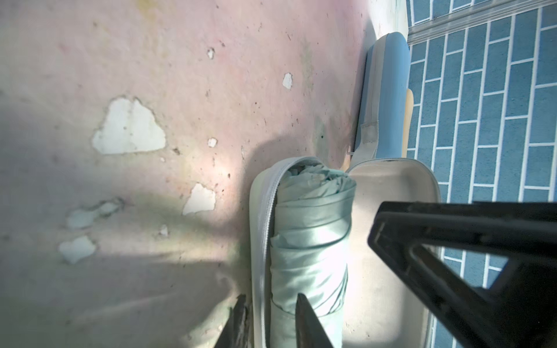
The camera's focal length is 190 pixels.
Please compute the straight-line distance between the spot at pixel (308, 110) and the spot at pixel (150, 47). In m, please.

I'd say 0.110 meters.

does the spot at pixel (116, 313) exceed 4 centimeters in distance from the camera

yes

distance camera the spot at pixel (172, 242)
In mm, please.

About 77 millimeters from the camera.

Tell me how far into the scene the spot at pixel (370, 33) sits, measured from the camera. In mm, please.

The depth is 261 millimeters.

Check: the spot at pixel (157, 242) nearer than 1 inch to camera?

no

